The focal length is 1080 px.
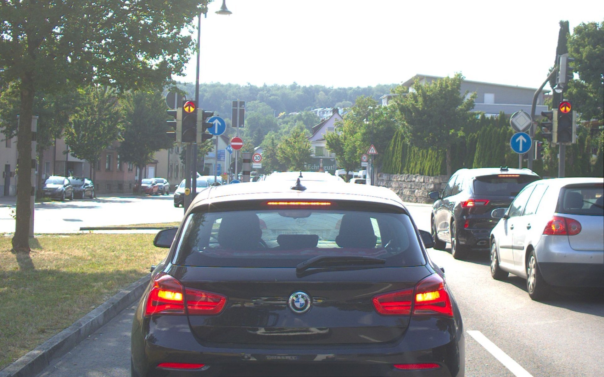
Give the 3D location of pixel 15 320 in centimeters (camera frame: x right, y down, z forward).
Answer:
(-260, 123, 985)

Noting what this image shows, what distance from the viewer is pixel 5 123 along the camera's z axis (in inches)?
2452

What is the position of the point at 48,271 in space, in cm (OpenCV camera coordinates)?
(-348, 119, 1490)

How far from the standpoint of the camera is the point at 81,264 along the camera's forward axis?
16.4m

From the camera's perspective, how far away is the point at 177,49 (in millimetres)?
16645

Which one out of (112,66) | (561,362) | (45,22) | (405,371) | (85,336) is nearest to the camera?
(405,371)

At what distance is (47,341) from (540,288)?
21.0 ft

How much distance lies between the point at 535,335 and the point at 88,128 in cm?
6878

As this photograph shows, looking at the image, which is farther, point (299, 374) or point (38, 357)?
point (38, 357)

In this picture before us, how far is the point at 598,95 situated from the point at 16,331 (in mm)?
47606

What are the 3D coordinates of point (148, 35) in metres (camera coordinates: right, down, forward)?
(-2.28, -2.23, 16.22)

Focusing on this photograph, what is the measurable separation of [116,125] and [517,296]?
65688 millimetres

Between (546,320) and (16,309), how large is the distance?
214 inches

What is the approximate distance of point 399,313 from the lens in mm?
5236

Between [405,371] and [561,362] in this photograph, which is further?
[561,362]

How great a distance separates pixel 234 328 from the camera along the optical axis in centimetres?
510

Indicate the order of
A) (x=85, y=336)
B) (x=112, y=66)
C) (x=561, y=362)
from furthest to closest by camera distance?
(x=112, y=66) → (x=85, y=336) → (x=561, y=362)

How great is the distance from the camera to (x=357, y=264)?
18.6 ft

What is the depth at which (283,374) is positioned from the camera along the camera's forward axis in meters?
5.12

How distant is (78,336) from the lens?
9.06 m

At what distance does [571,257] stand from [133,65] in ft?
26.3

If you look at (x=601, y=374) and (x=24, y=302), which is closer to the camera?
(x=601, y=374)

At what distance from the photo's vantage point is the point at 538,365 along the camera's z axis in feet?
28.4
